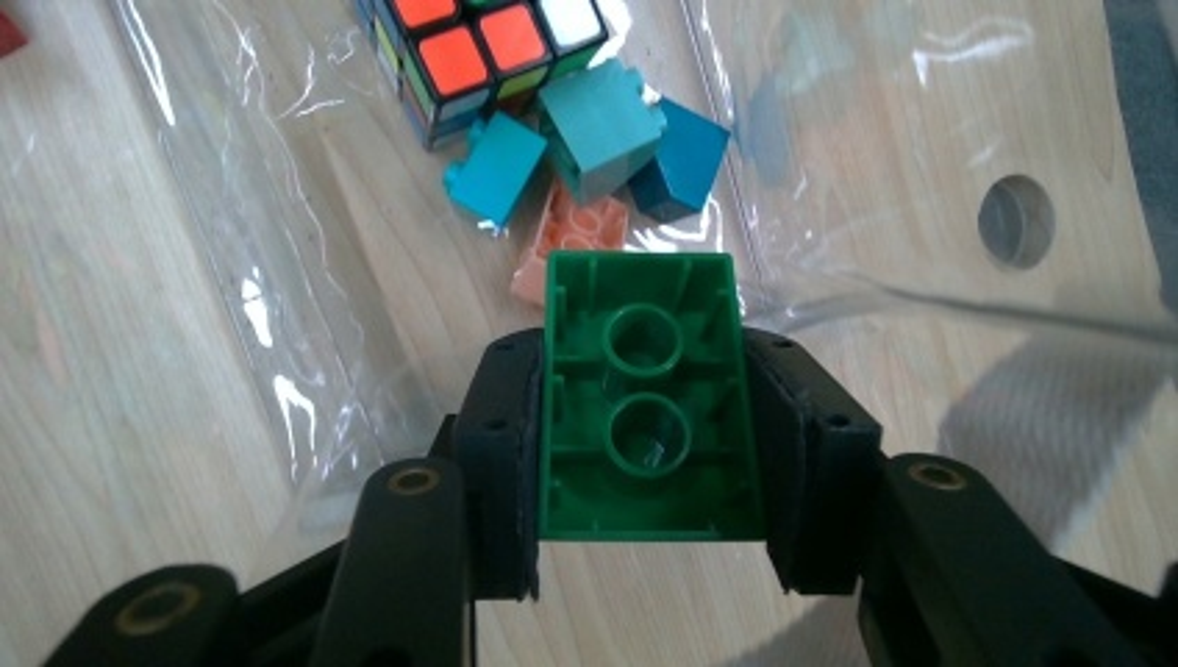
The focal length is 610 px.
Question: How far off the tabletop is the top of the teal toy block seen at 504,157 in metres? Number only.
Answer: 0.03

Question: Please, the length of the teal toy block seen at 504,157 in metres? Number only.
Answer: 0.03

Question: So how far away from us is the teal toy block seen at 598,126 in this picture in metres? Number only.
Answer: 0.19

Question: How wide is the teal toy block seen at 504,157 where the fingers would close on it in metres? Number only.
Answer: 0.02

